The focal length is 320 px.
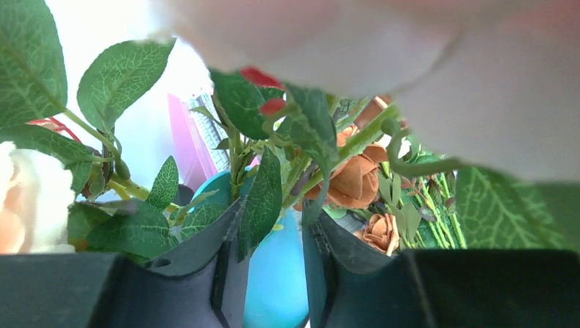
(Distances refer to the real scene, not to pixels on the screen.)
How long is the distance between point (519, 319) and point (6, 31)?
0.376ft

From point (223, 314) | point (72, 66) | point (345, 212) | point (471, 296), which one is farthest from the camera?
point (345, 212)

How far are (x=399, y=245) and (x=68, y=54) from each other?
1.377 ft

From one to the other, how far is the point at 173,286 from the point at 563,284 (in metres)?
0.046

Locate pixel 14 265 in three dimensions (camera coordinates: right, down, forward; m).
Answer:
(-0.030, 0.011, 0.033)

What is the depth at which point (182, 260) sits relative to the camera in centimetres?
7.5

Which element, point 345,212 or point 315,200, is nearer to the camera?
point 315,200

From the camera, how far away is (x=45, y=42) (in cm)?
8.3

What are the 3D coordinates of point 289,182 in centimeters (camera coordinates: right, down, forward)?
(0.0, 0.7, 12.6)

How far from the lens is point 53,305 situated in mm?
30

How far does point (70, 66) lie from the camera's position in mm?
335

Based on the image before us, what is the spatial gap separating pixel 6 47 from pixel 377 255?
4.25 inches

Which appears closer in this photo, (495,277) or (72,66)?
(495,277)

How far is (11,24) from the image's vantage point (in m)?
0.077

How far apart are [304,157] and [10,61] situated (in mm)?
90

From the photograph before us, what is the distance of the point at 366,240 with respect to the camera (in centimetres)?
37.5

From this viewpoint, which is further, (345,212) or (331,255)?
(345,212)

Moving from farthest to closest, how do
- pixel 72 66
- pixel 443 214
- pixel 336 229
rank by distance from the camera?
pixel 443 214 → pixel 72 66 → pixel 336 229

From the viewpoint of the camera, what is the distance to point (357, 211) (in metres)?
0.437

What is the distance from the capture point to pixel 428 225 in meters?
0.394

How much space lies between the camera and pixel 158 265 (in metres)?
0.073

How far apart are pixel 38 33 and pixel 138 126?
362 millimetres

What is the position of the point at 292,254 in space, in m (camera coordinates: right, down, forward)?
(0.002, 0.078, 0.275)
